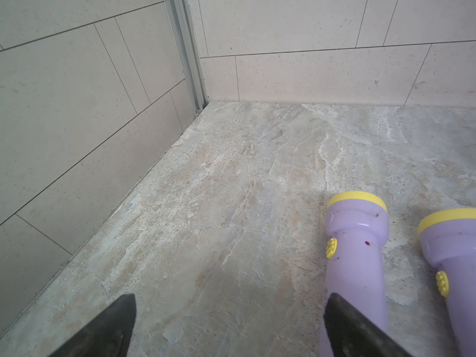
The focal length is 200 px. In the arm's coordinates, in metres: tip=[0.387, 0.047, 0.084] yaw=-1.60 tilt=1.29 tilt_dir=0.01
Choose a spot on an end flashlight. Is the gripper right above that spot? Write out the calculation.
End flashlight: pixel (354, 262)
Where the gripper would land: (245, 341)
Gap right in the image ≈ 0.081 m
Gap up in the image ≈ 0.031 m
Image right, in the arm's axes = (cos(yaw), sin(yaw)) = (cos(-1.60), sin(-1.60)) = (-0.029, -1.000)
Image up, in the arm's axes = (-sin(yaw), cos(yaw)) = (1.000, -0.029)
Move = gap right × image right + gap up × image up = 0.081 × (-0.029, -1.000) + 0.031 × (1.000, -0.029) = (0.029, -0.082) m
Goal = tip + move = (0.387, 0.047) + (0.029, -0.082) = (0.416, -0.035) m
Length of the move = √(0.029² + (-0.082)²) = 0.087 m
Lined up (within 0.02 m)? 0.087 ≥ 0.02, so no
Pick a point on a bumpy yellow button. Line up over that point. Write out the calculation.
Bumpy yellow button: pixel (331, 247)
Where the gripper would land: (245, 341)
Gap right in the image ≈ 0.074 m
Gap up in the image ≈ 0.048 m
Image right, in the arm's axes = (cos(yaw), sin(yaw)) = (cos(-1.60), sin(-1.60)) = (-0.029, -1.000)
Image up, in the arm's axes = (-sin(yaw), cos(yaw)) = (1.000, -0.029)
Move = gap right × image right + gap up × image up = 0.074 × (-0.029, -1.000) + 0.048 × (1.000, -0.029) = (0.046, -0.075) m
Goal = tip + move = (0.387, 0.047) + (0.046, -0.075) = (0.433, -0.028) m
Length of the move = √(0.046² + (-0.075)²) = 0.088 m
Lined up before the move (within 0.02 m)? 0.088 ≥ 0.02, so no
